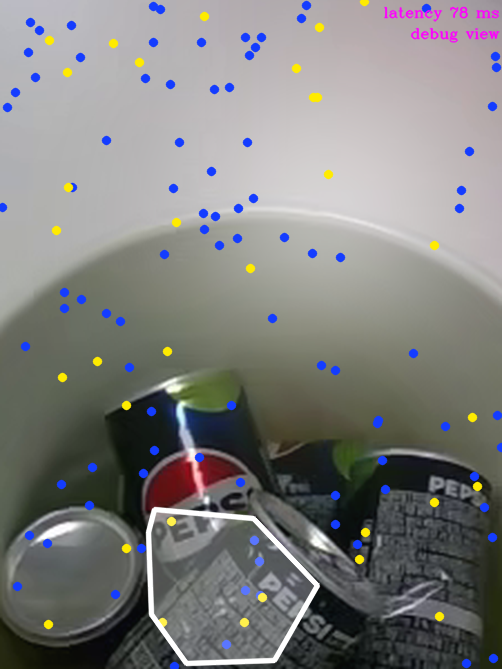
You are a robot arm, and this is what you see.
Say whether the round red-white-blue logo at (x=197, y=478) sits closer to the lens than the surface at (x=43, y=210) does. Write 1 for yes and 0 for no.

1

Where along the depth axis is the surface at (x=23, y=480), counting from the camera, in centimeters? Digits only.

30.3

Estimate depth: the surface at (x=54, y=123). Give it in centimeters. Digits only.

56.0

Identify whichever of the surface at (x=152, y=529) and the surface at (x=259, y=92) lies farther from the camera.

surface at (x=259, y=92)

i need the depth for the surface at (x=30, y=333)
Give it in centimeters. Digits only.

26.4

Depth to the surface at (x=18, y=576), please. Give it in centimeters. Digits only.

29.4

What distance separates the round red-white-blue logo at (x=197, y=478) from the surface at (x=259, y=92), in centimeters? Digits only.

35.3

